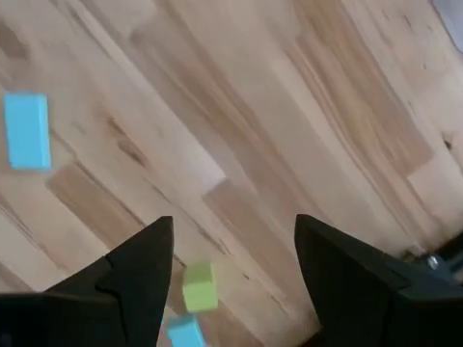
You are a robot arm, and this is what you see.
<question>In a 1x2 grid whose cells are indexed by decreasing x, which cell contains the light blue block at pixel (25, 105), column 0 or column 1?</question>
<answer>column 1</answer>
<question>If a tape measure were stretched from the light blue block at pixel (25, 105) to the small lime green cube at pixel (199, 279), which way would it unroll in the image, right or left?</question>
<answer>right</answer>
